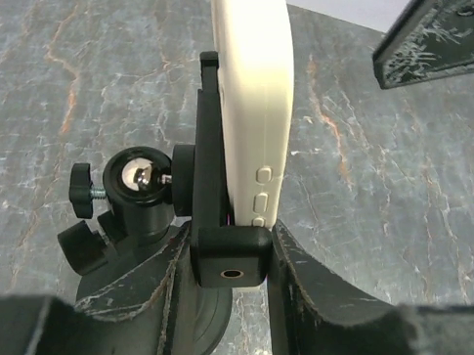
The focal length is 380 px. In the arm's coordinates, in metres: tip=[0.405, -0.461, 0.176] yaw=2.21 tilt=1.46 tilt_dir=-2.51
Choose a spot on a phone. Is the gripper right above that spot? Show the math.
Phone: at (248, 4)
Where the gripper would land: (234, 229)
Error right in the image ~ -0.004 m
Error up in the image ~ 0.000 m
Image right, in the arm's axes = (cos(yaw), sin(yaw)) = (cos(2.21), sin(2.21)) = (-0.597, 0.803)
Image up, in the arm's axes = (-sin(yaw), cos(yaw)) = (-0.803, -0.597)
Move = error right * image right + error up * image up = -0.004 * (-0.597, 0.803) + 0.000 * (-0.803, -0.597) = (0.002, -0.003) m
Goal = tip + move = (0.405, -0.461) + (0.002, -0.003) = (0.407, -0.464) m
Length of the move = sqrt(0.002**2 + (-0.003)**2) = 0.004 m
Lined up (within 0.02 m)? 0.004 < 0.02, so yes
